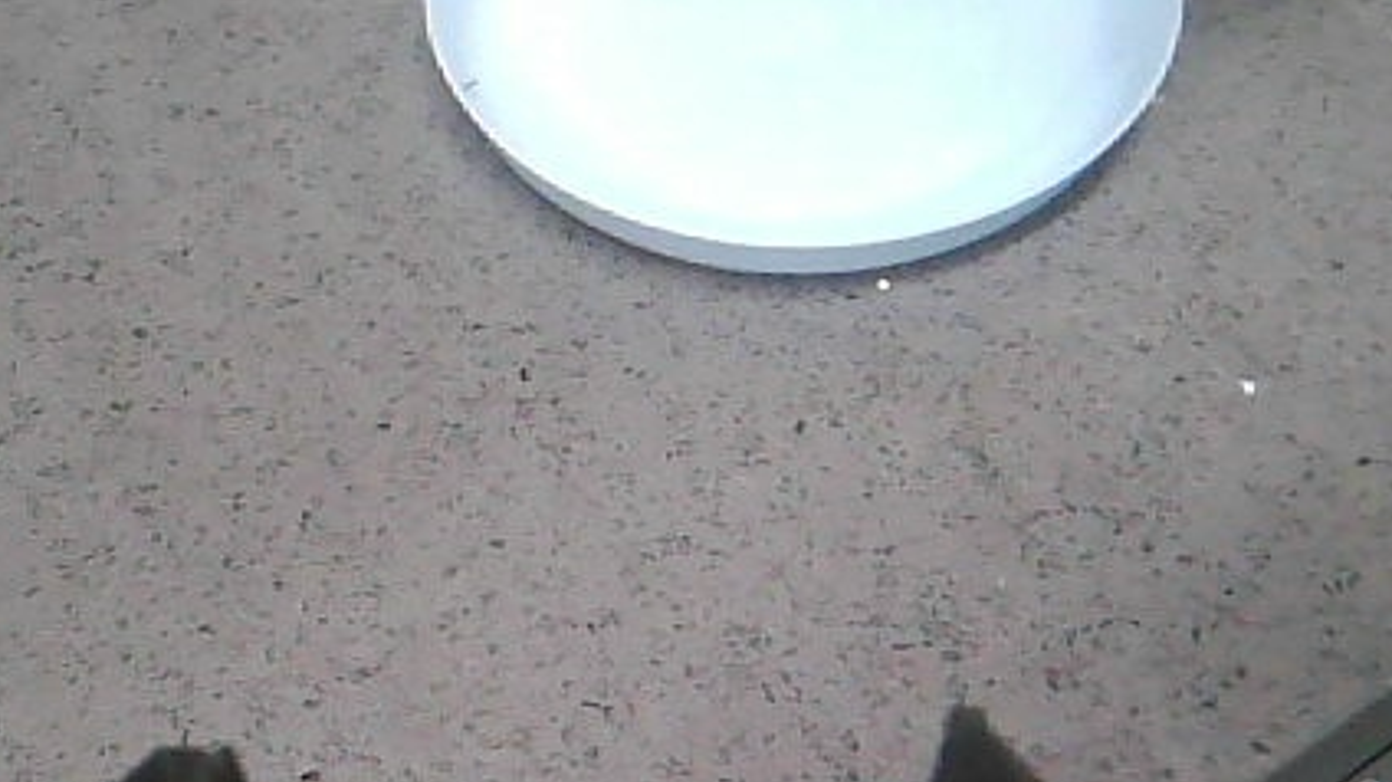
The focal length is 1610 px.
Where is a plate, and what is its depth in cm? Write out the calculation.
Position in the image: (773, 27)
Edge pixels: (428, 27), (1176, 27)
Size in the image = 1176 - 428 = 748 px
Real size ≈ 17.9 cm
Depth = focal length × real size / size in the image = 1610 × 17.9 / 748 = 38.5 cm
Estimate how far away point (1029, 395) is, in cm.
34.6
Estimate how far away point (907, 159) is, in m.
0.38
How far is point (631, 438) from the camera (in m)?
0.34
